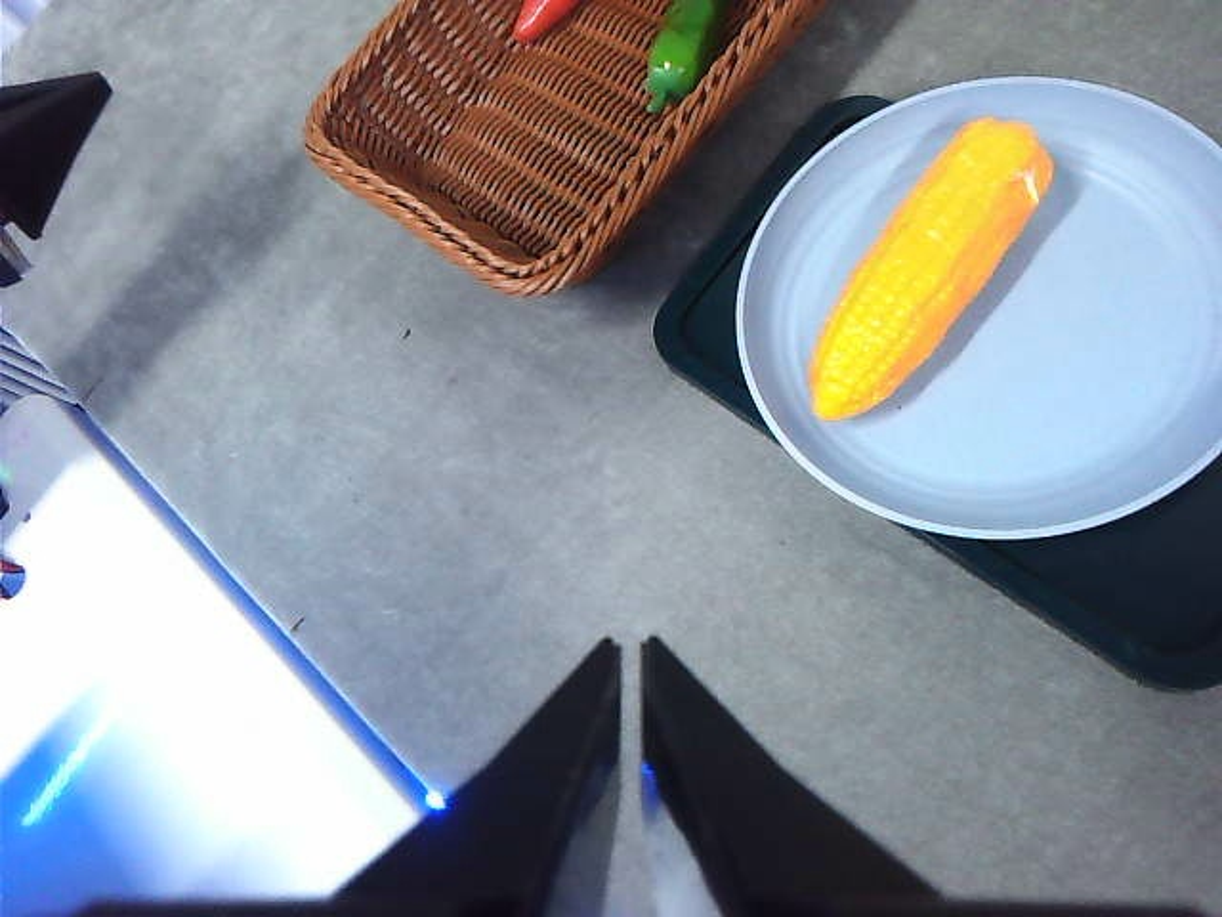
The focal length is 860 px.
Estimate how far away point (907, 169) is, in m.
0.381
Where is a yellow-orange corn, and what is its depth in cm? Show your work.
Location: (940, 249)
Edge pixels: (820, 414), (1027, 125)
Apparent size = √((1027 - 820)² + (414 - 125)²) = 355 px
Real size ≈ 13.5 cm
Distance from the camera = focal length · real size / apparent size = 860 · 13.5 / 355 = 32.7 cm
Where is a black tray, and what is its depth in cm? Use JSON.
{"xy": [1131, 587], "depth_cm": 31.1}
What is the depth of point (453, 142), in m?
0.479
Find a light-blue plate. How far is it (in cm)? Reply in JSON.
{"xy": [1066, 405], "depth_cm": 33.6}
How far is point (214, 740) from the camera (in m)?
0.403
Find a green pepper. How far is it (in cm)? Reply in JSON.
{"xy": [684, 46], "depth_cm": 40.7}
